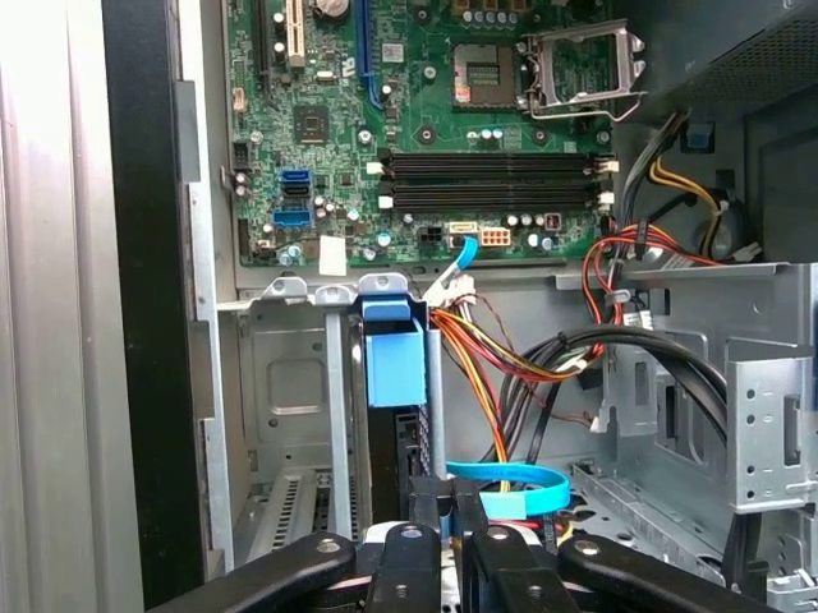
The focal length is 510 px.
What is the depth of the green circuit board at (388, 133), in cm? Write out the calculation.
True span ≈ 24.6 cm
Edges: (231, 133), (609, 133)
Span in the image = 609 − 231 = 378 px
Distance from the camera = focal length × true span ÷ span in the image = 510 × 24.6 ÷ 378 = 33.2 cm
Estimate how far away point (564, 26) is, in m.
0.333
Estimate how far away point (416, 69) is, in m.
0.324
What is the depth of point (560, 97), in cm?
33.3
